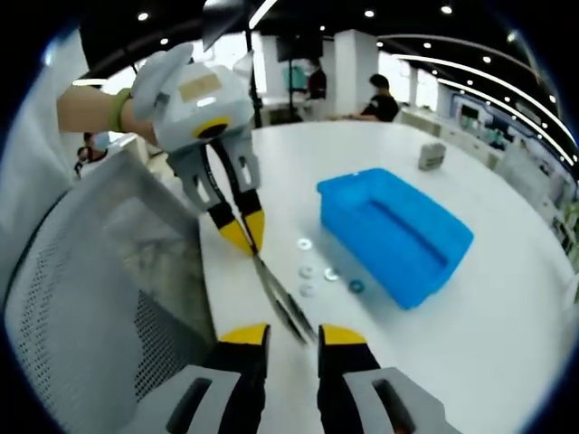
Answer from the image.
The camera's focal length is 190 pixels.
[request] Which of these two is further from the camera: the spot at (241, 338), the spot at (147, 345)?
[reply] the spot at (147, 345)
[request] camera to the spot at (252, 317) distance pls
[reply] 15.5 cm
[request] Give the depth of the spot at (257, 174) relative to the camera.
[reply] 17.5 cm
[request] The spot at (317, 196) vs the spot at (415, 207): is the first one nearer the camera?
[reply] nope
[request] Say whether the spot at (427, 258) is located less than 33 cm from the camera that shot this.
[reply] yep
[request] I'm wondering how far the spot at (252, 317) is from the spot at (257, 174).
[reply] 13.2 cm
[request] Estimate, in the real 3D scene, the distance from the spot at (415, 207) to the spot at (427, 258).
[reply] 6.8 cm
